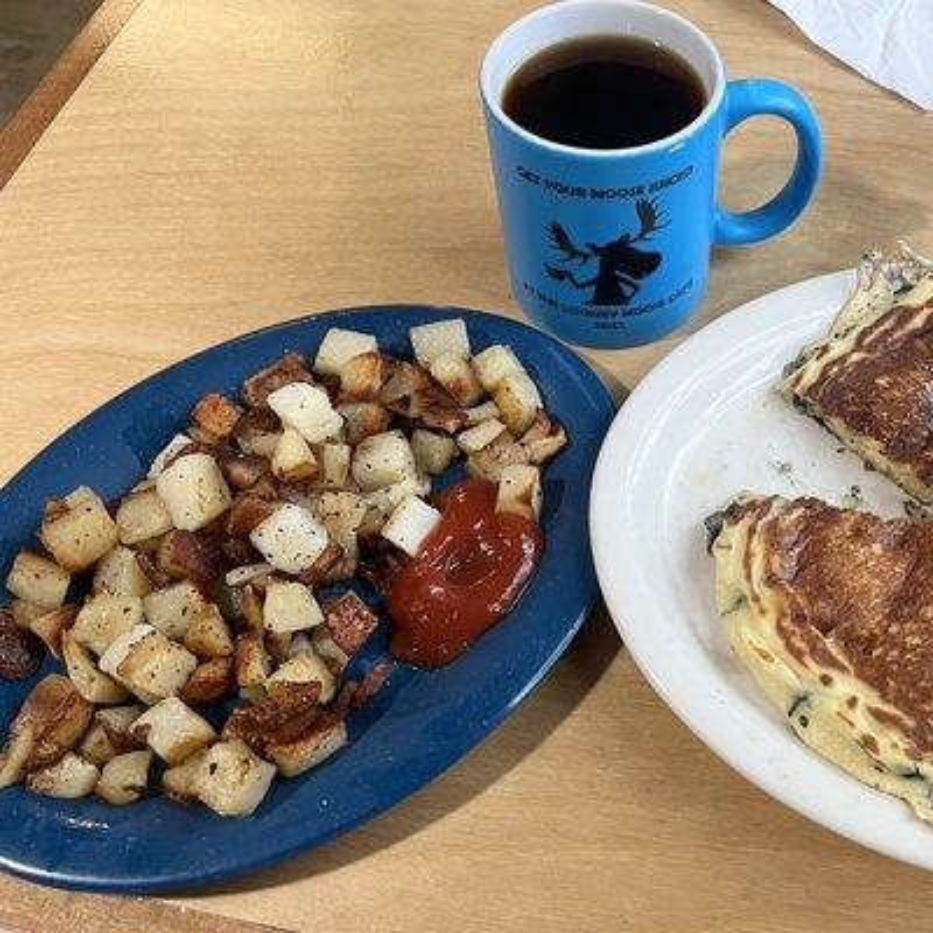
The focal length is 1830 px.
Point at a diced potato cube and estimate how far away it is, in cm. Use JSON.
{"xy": [148, 663], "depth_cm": 59.3}
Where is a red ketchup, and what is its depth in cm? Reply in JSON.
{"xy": [463, 577], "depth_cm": 62.6}
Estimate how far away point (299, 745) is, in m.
0.585
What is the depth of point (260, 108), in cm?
81.3
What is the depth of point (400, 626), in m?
0.625
